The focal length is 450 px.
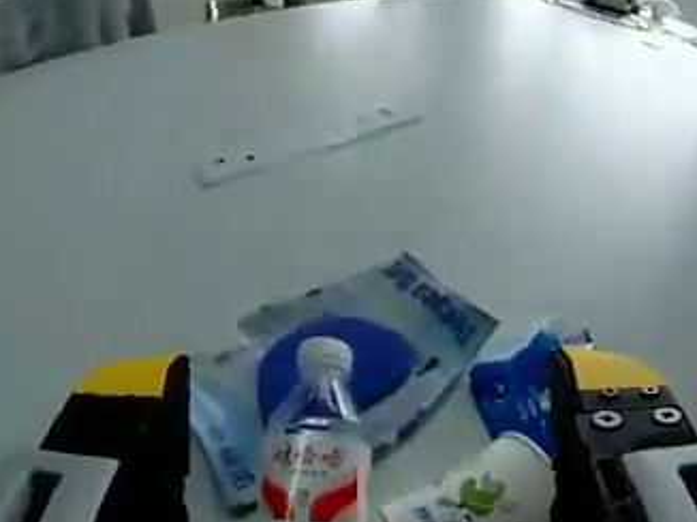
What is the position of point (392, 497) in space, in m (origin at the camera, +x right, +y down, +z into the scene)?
(0.024, 0.144, 0.245)

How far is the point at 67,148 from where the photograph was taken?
0.495 m

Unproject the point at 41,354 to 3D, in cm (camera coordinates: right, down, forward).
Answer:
(-23.8, 8.8, 29.3)

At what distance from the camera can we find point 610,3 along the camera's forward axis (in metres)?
1.201

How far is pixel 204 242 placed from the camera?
394 millimetres

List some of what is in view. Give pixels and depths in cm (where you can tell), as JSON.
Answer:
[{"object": "blue disc", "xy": [362, 349], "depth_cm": 30.8}, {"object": "paper cup", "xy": [471, 516], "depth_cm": 18.4}, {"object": "white table", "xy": [377, 204], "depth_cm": 44.0}, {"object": "white strip", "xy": [308, 144], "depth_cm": 51.5}, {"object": "blue tissue pack", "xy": [516, 390], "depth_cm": 28.8}, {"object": "clear water bottle", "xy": [317, 473]}]

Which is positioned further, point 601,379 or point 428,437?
point 428,437

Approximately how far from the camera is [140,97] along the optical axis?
23.77 inches

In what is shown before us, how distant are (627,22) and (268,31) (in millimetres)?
1129

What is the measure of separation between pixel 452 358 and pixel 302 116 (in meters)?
0.384

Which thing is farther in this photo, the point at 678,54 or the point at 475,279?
the point at 678,54

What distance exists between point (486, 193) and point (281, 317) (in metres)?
0.257

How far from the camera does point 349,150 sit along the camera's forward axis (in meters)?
0.505

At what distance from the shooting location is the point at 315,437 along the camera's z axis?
0.706 feet

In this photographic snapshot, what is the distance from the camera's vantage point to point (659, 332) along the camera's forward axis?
31.6 centimetres

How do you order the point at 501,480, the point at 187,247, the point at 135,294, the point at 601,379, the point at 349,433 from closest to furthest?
the point at 601,379, the point at 501,480, the point at 349,433, the point at 135,294, the point at 187,247

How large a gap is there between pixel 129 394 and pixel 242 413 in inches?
7.74

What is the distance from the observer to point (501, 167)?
1.596 ft
